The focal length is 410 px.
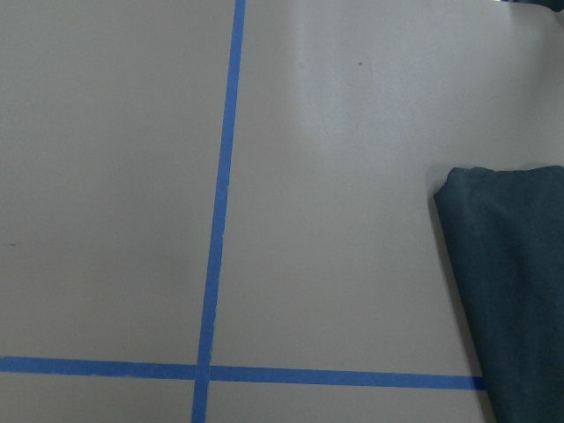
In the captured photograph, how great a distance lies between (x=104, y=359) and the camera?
27.9cm

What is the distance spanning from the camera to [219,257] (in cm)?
31.5

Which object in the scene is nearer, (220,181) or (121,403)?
(121,403)

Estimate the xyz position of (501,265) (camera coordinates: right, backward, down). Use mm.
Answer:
(185, -346, 44)

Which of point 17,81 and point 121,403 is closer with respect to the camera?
point 121,403

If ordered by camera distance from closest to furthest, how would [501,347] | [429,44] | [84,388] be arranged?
1. [84,388]
2. [501,347]
3. [429,44]

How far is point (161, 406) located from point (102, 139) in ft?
0.675

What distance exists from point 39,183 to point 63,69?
103 mm

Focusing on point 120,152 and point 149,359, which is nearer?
point 149,359

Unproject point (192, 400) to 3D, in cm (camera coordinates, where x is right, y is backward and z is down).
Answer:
(-6.2, -28.2, 12.8)

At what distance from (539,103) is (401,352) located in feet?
0.991

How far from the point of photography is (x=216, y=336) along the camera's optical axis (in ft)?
0.975

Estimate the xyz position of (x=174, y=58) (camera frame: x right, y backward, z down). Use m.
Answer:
(-0.096, -0.361, -0.137)

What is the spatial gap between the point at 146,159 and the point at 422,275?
245mm

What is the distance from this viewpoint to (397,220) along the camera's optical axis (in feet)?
1.157

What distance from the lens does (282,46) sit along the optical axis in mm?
386

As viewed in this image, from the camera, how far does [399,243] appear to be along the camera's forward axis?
13.63 inches

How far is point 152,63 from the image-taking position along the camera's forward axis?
356 mm

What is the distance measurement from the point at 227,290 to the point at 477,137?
278mm

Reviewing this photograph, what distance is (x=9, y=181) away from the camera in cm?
30.4

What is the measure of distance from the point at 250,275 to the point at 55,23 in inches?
10.81

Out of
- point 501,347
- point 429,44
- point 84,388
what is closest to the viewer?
point 84,388

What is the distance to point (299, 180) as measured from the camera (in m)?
0.347
